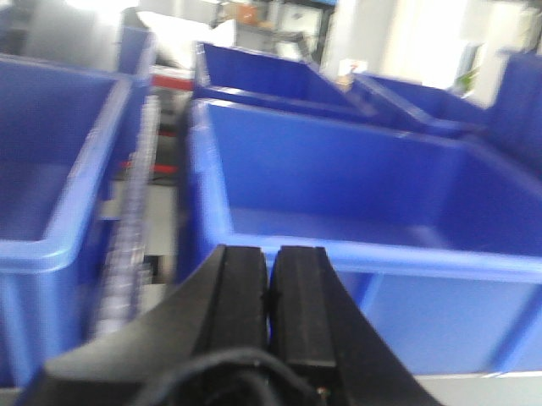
Estimate the distance between the camera and point <332, 311>. Report lengths in inches. Just the number. 3.4
Estimate the distance between the camera and point <200, 379>. Report lengths in inches. Just the number. 2.5
Estimate the distance between the camera and point <367, 339>. Report lengths in inches. Just the number. 3.1
Estimate the distance between the camera and point <93, 173>. Report lengths in inches. Just the number. 14.3
Estimate the distance between the camera and point <206, 277>. Report lengths in inches. Just the number. 3.8
Estimate the distance between the camera and point <500, 293>. Report lengths in inches. Just the number. 16.1
